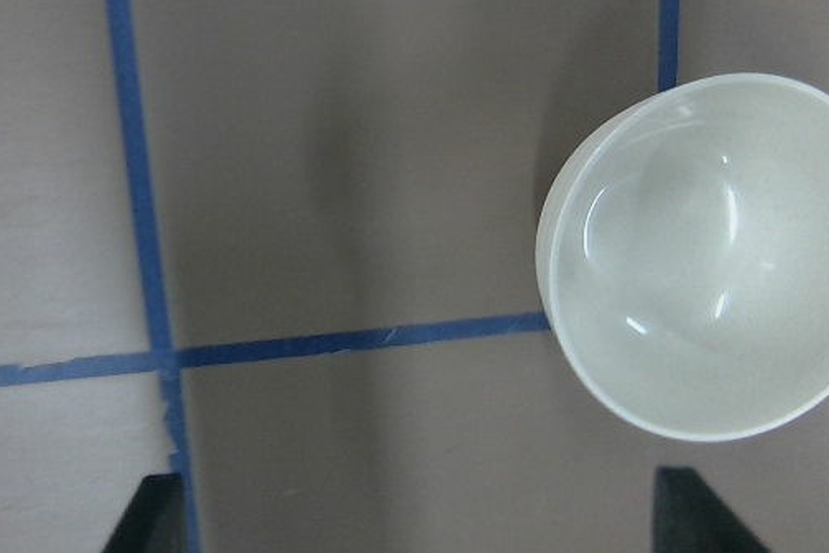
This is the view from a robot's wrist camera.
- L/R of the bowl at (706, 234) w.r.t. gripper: right
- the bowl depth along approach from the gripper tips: 211 mm
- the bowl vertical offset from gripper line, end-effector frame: up: 23 mm
